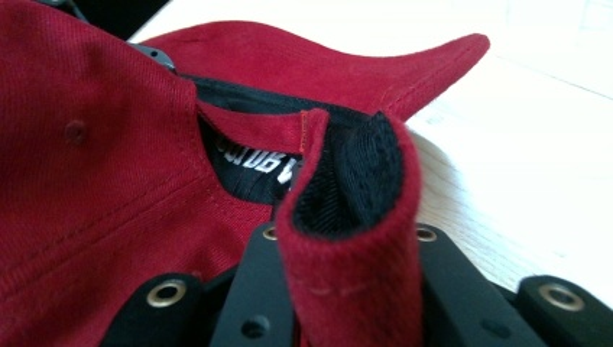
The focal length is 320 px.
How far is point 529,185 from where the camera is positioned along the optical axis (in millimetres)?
177

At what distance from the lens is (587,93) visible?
0.610 ft

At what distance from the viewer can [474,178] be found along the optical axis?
0.624 ft

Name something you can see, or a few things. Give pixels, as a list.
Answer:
- black label (249, 166)

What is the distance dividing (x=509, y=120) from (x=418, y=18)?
120 mm

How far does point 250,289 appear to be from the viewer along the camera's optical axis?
0.201 ft

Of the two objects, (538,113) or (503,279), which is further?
(538,113)

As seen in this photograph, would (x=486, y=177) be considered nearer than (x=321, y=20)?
Yes

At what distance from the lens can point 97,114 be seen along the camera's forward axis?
0.534 feet

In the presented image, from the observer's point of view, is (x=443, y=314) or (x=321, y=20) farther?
(x=321, y=20)

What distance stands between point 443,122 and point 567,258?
10.3cm

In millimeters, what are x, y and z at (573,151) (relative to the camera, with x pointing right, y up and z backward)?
(151, 12, -176)

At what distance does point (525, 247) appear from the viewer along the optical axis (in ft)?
0.54

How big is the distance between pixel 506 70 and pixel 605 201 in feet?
0.33

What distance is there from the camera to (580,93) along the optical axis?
187 mm

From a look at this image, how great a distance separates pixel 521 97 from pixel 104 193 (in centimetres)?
25.3

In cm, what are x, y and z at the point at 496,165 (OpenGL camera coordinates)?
(11.5, 0.5, -18.8)

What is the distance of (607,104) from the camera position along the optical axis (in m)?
0.18
